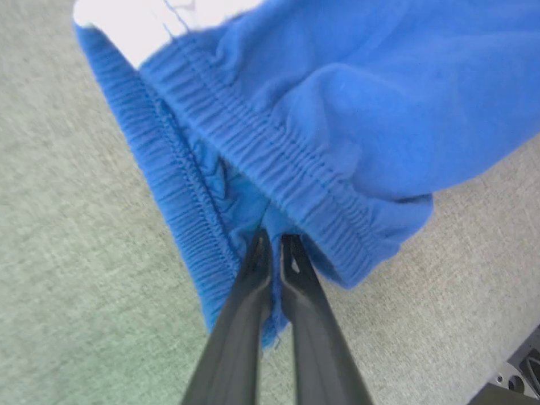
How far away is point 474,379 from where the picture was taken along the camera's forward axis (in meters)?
0.145

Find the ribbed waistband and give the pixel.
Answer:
(242, 163)

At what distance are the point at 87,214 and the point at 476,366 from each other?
0.210 m

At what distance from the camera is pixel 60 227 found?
0.389ft

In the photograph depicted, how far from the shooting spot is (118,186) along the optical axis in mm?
123

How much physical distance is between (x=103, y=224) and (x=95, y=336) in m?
0.045

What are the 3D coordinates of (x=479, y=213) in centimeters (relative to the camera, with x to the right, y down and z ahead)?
(11.3, 0.6, 14.2)

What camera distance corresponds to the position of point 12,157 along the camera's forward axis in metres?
0.121

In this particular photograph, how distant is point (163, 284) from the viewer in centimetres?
11.9

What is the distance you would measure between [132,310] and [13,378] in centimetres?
5.1

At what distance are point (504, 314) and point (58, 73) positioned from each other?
26.2 cm

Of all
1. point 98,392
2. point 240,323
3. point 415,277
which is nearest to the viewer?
point 240,323

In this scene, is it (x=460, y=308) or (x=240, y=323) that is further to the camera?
(x=460, y=308)

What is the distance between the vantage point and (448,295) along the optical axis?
0.447 ft

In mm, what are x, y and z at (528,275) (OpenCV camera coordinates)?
(155, 44, 154)

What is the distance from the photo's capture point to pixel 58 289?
11.5cm

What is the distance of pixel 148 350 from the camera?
116 mm
